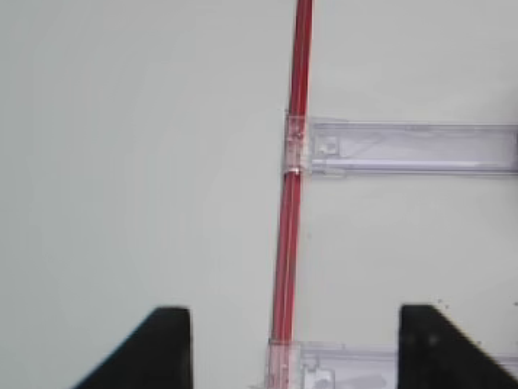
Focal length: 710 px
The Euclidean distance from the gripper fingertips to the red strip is 24 centimetres.
